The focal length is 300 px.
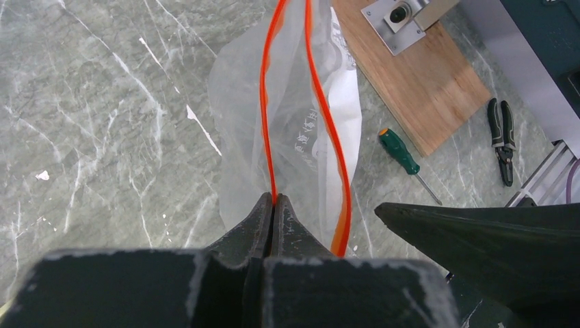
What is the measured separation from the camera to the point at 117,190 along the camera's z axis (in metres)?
0.35

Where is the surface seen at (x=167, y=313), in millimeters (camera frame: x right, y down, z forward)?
(-13, 15, 30)

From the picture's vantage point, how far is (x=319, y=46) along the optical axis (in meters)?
0.15

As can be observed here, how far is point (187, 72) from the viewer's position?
0.40 meters

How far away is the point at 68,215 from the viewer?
0.33 metres

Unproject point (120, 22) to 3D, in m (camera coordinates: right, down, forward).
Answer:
(-0.226, -0.192, 0.390)

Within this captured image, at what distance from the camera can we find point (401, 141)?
0.47 metres

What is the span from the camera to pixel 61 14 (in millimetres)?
369

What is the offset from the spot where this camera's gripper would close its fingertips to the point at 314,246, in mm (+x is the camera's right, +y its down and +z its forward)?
(13, 5, -66)

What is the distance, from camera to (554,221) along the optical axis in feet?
0.35

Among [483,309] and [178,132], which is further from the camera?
[483,309]

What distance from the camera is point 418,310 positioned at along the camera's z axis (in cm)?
3.0

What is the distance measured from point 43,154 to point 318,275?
1.350 ft

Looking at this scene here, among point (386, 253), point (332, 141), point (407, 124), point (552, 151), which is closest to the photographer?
point (332, 141)

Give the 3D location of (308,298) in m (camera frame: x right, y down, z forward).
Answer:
(0.002, 0.014, 0.031)

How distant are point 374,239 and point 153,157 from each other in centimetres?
32.8

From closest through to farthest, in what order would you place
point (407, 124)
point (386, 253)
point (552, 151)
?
point (386, 253), point (407, 124), point (552, 151)

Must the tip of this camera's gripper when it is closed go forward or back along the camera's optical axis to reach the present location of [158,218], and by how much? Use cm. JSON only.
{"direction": "forward", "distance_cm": 20.5}

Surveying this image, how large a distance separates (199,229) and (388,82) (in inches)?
14.96

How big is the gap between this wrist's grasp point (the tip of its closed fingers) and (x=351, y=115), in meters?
0.06

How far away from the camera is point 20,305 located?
31 mm

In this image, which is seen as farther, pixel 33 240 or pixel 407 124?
pixel 407 124

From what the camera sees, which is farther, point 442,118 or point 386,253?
point 442,118

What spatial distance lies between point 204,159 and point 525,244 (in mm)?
344

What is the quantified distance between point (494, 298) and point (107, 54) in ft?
1.50

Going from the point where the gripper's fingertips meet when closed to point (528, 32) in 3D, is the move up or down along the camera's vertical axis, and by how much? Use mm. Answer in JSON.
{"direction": "up", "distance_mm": 127}

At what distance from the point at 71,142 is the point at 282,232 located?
35.9 cm
